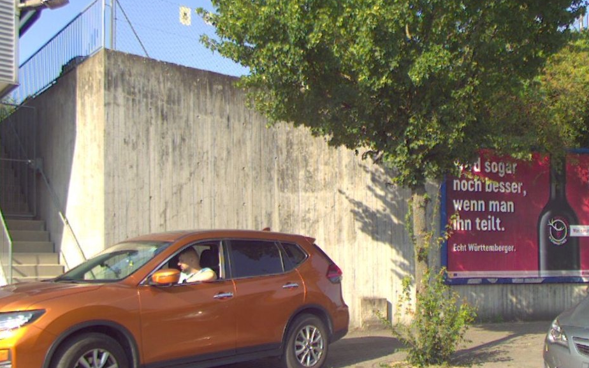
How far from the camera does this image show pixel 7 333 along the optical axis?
506 cm

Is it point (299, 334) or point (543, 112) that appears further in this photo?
point (543, 112)

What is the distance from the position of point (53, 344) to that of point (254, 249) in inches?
138

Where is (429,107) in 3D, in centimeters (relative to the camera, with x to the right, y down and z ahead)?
(170, -91, 802)

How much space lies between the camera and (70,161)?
10716mm

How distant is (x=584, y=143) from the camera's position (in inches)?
573

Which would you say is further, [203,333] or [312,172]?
[312,172]

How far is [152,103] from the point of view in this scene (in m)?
10.1

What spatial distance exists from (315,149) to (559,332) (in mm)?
6576

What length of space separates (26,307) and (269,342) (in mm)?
2578

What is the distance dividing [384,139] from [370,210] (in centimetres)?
410

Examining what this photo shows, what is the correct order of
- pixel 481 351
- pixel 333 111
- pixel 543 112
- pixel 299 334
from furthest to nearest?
pixel 543 112
pixel 481 351
pixel 333 111
pixel 299 334

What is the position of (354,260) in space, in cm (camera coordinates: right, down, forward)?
(115, 139, 1187)

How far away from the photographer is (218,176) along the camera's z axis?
424 inches

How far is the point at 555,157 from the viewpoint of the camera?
1242 centimetres

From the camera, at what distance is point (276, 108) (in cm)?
851

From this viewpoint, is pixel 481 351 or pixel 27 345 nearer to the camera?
pixel 27 345

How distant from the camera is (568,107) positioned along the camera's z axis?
12.7 m

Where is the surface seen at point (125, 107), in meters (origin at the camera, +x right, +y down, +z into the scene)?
(-2.58, -1.11, 9.86)

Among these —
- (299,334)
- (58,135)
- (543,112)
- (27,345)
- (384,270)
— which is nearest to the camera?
(27,345)

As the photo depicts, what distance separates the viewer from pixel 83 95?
408 inches

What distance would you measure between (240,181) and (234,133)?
79cm

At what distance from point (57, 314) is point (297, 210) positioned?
6.74m
